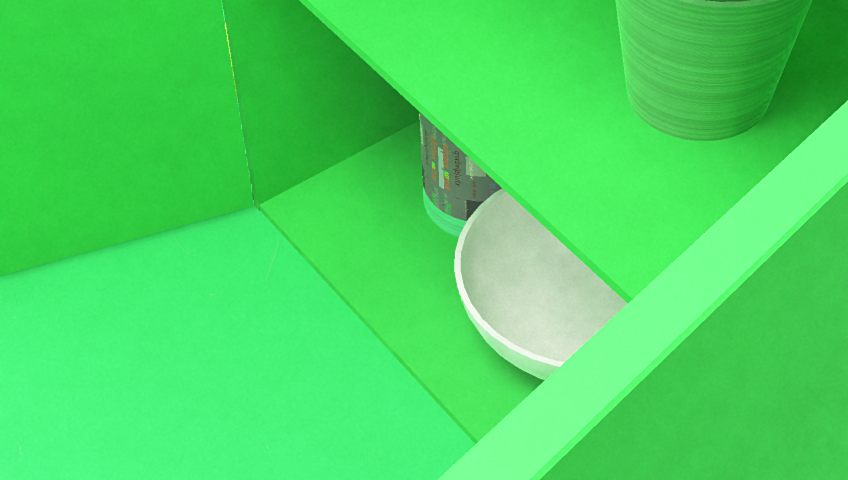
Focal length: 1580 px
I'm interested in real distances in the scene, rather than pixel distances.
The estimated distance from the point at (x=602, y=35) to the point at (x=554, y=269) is 19.7 centimeters.
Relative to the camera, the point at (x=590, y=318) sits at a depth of 82.0 centimeters.
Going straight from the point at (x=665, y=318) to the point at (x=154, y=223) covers 59.2 centimeters.
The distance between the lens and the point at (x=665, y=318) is 31.4 centimeters.
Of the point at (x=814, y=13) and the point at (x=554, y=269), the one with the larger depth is the point at (x=554, y=269).
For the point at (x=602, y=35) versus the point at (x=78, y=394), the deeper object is the point at (x=78, y=394).
